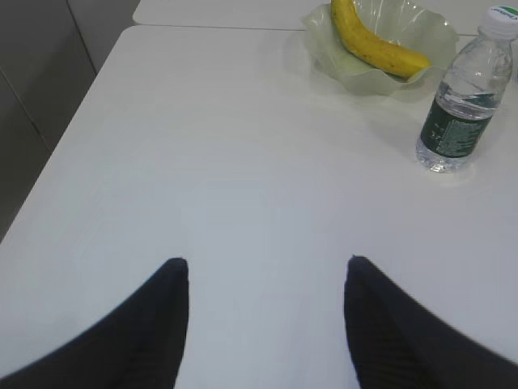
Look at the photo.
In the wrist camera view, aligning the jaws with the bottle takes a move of 19.8cm to the right and 1.8cm up.
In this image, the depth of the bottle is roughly 38.2cm.
